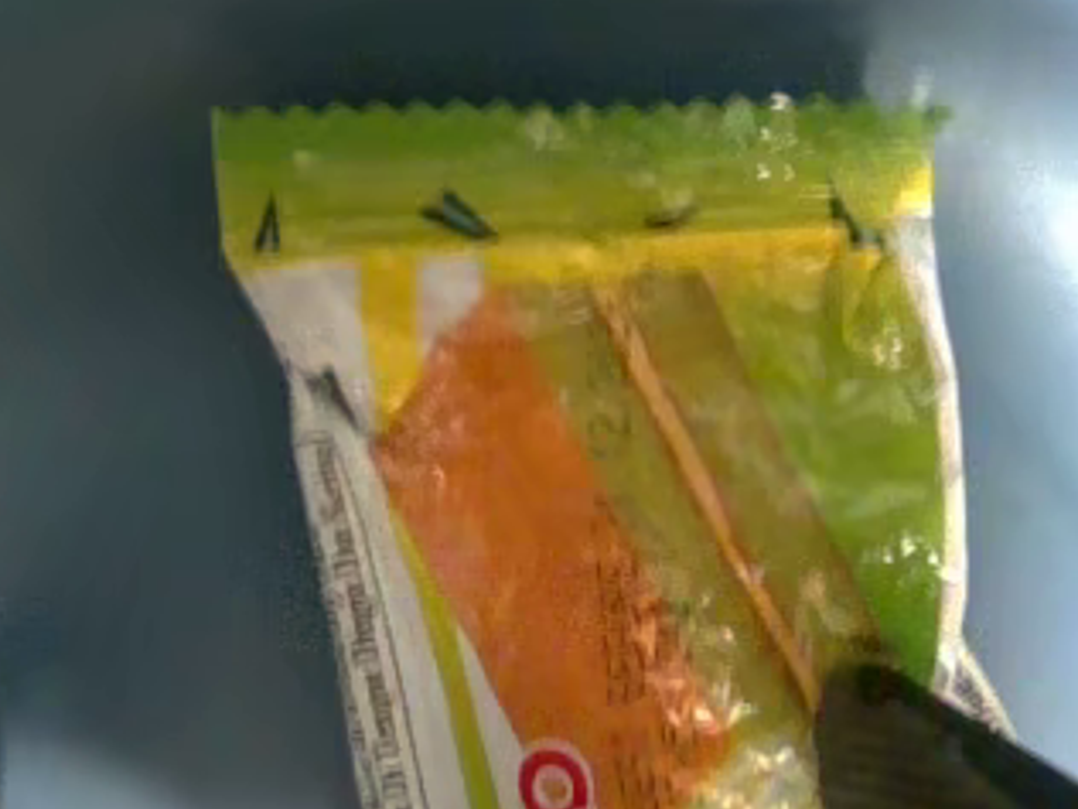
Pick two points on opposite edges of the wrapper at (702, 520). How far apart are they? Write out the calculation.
True size ≈ 5.1 cm
Edges: (316, 542), (959, 506)
Size in pixels = √((959 - 316)² + (542 - 506)²) = 644 px
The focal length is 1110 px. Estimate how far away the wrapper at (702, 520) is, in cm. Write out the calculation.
Depth = focal length · true size / size in pixels = 1110 · 5.1 / 644 = 8.8 cm
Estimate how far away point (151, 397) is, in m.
0.098
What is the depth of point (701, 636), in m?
0.085
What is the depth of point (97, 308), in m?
0.097
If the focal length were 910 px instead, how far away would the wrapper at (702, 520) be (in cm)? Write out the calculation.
Depth = focal length · true size / size in pixels = 910 · 5.1 / 644 = 7.2 cm
